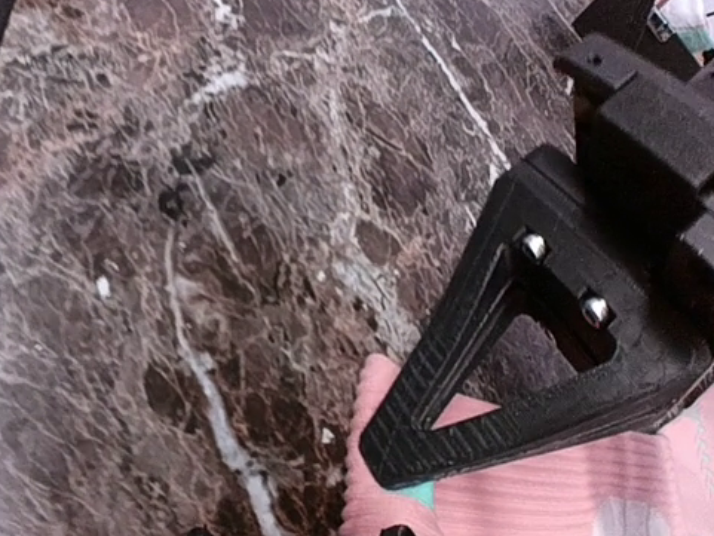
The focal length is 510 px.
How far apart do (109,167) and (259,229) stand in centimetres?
4.9

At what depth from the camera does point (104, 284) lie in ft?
0.390

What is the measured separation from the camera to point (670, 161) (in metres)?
0.082

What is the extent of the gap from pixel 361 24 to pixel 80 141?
152mm

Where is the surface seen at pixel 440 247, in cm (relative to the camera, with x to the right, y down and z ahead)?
(3.0, -0.8, 18.4)

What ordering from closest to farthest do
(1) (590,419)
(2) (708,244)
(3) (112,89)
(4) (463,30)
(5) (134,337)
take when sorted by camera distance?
(2) (708,244), (1) (590,419), (5) (134,337), (3) (112,89), (4) (463,30)

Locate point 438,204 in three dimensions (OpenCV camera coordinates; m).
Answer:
(0.032, -0.025, 0.194)

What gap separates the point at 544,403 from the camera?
0.331ft

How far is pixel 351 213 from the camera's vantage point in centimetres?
17.0

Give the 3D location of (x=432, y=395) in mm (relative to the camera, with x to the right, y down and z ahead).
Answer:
(18, 30, 118)

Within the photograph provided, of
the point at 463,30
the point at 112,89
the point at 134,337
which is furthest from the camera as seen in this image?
the point at 463,30

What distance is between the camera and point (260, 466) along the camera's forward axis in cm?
11.9

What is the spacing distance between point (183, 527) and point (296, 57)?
0.174m

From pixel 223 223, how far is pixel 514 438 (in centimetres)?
9.8

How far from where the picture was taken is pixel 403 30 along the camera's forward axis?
0.246m

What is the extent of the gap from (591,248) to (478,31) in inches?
9.49

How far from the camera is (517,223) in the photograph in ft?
0.374

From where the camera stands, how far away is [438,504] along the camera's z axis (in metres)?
0.132

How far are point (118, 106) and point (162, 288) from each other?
0.213 feet

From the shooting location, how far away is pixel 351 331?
0.149 meters

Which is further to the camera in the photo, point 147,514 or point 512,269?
point 512,269

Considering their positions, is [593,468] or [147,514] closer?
[147,514]

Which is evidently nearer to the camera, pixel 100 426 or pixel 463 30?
pixel 100 426
